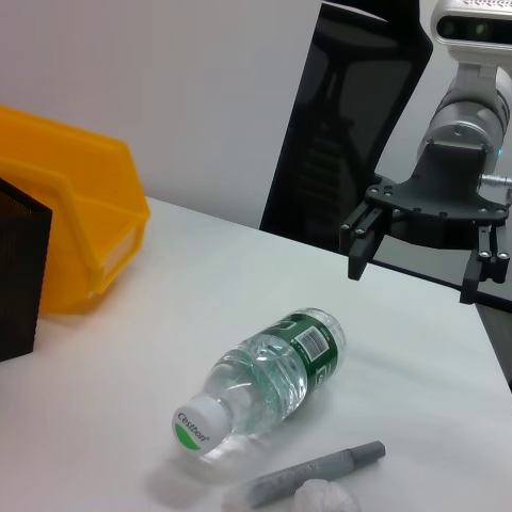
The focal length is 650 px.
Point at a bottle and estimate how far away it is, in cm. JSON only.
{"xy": [259, 383], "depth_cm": 43.2}
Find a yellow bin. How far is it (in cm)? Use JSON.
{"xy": [77, 171], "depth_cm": 59.1}
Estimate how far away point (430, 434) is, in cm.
51.0
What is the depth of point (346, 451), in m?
0.437
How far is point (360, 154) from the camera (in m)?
1.729
